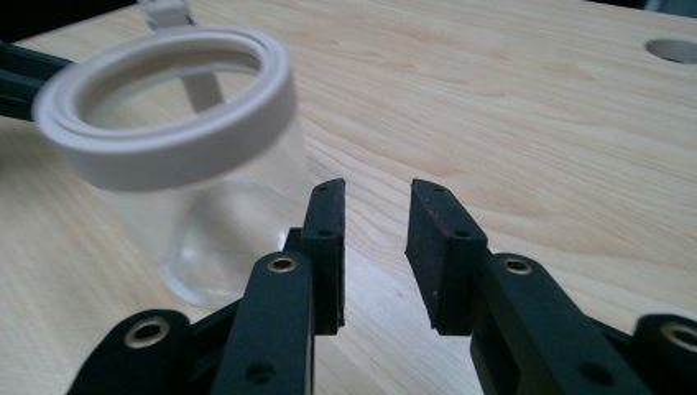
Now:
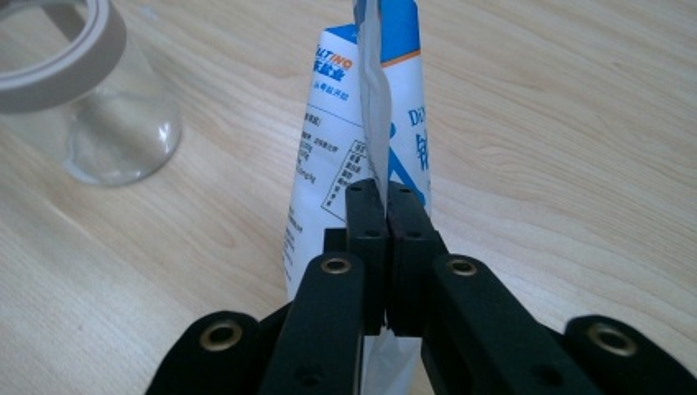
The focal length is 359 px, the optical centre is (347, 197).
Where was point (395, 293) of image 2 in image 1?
on the gripper
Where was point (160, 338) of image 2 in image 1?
out of view
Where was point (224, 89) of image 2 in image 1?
[368, 187]
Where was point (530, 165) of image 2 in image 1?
out of view
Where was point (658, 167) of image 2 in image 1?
out of view
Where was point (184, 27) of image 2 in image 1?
[316, 120]
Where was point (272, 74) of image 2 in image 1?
[428, 171]
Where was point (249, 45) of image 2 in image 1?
[393, 139]
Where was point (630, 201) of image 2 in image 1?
out of view
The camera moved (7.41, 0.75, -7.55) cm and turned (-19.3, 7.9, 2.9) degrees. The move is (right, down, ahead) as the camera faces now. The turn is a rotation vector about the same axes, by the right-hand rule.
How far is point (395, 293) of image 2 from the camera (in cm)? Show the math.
Match in image 1: it moves with the camera, so can't triangulate
Estimated depth ≈ 8.2 cm
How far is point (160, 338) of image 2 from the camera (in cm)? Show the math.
Match in image 1: out of view, so can't triangulate
Estimated depth ≈ 19.3 cm
